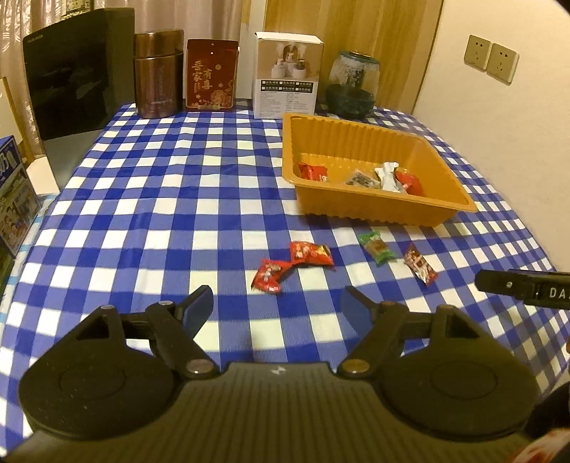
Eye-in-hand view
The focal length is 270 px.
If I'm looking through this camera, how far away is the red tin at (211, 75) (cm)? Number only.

47.8

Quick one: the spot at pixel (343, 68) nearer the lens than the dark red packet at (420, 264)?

no

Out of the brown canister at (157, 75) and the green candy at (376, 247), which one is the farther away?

brown canister

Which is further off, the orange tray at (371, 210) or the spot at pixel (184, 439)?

orange tray at (371, 210)

